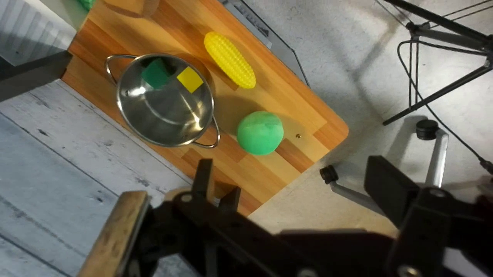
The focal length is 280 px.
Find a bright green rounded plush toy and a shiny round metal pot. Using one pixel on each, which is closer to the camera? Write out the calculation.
Bright green rounded plush toy: at (260, 132), depth ≈ 36.9 cm
Shiny round metal pot: at (161, 115), depth ≈ 43.3 cm
Depths: 36.9 < 43.3
Closer: bright green rounded plush toy
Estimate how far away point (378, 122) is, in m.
1.092
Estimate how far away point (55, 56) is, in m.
0.393
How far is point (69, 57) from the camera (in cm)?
41.1
